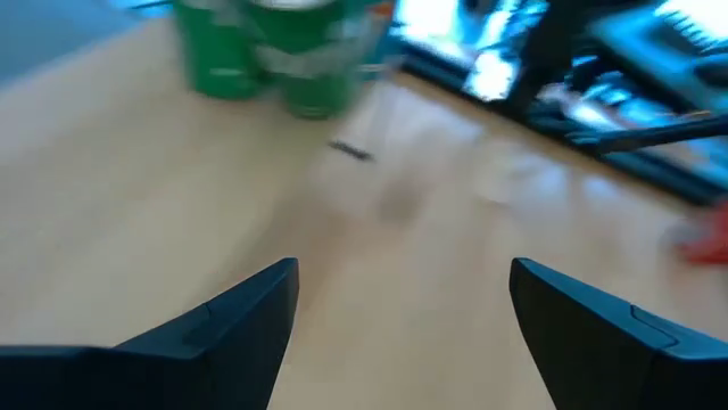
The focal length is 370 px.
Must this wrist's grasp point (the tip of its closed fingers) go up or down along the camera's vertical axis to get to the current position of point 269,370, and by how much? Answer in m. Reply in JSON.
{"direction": "down", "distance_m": 0.018}

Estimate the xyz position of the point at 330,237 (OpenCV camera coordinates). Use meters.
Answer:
(-0.040, 0.031, 0.398)

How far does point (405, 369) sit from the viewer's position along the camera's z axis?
33.3 cm

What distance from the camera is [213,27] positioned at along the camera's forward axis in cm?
22.8

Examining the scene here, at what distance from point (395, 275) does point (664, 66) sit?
2.350 ft

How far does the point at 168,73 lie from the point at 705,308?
0.64 m

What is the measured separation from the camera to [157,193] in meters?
0.21

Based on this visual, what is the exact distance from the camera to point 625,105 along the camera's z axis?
69.6cm

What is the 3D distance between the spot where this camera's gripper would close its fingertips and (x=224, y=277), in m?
0.12

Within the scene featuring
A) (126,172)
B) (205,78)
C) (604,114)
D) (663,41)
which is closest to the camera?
(126,172)

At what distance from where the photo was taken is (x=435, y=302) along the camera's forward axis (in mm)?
379

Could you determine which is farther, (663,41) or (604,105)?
(663,41)

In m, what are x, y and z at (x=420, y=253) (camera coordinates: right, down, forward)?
(0.059, 0.049, 0.411)

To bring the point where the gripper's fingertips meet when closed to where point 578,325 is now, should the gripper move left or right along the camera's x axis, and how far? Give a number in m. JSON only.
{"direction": "right", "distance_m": 0.033}

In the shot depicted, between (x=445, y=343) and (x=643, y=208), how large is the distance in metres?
0.40

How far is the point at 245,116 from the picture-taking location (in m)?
0.27

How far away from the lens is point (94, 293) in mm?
175

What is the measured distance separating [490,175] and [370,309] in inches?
10.60

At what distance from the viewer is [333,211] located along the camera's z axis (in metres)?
0.42

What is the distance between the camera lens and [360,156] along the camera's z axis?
1.574 ft

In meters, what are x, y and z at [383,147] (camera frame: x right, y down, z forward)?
(0.023, -0.083, 0.500)

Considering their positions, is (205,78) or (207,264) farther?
(205,78)

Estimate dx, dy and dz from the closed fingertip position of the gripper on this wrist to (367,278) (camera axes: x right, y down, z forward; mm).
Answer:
(-9, 52, 269)

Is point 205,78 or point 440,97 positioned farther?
point 440,97

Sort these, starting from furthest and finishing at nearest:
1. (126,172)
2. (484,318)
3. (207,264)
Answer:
(484,318)
(126,172)
(207,264)

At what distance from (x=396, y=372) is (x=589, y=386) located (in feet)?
0.92

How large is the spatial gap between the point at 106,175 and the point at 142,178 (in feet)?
0.06
